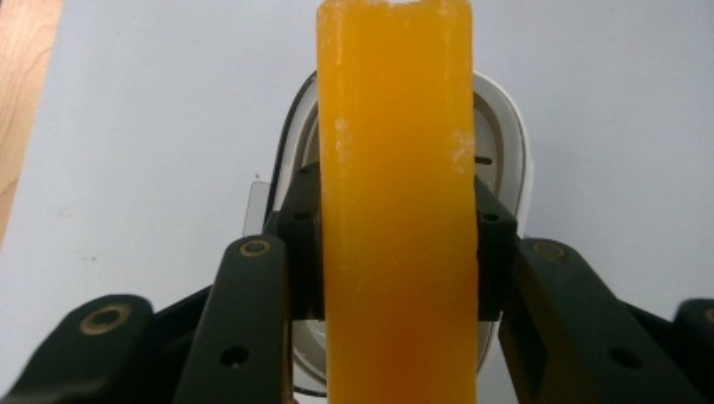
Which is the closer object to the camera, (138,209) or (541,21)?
(541,21)

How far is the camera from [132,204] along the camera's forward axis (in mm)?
194

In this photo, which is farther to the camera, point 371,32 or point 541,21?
point 541,21

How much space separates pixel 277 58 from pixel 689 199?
20.7cm

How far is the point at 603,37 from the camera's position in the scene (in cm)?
16.9

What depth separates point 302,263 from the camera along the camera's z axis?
0.272 ft

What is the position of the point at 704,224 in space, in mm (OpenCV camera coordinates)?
(156, 10, 163)

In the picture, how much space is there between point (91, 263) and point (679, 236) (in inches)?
11.47

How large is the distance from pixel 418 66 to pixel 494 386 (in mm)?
160

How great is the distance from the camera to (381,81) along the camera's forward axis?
0.072m

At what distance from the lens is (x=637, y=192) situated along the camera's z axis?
166mm

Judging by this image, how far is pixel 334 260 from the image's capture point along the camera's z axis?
76mm

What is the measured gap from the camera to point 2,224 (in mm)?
218

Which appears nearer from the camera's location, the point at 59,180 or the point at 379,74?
the point at 379,74

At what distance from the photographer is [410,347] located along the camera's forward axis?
7.6cm

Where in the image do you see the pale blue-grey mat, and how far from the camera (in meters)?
(127,127), 0.196 meters

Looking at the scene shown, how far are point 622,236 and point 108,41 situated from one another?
0.281 m

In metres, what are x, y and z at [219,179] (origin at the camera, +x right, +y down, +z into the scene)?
(-0.071, -0.012, 0.190)
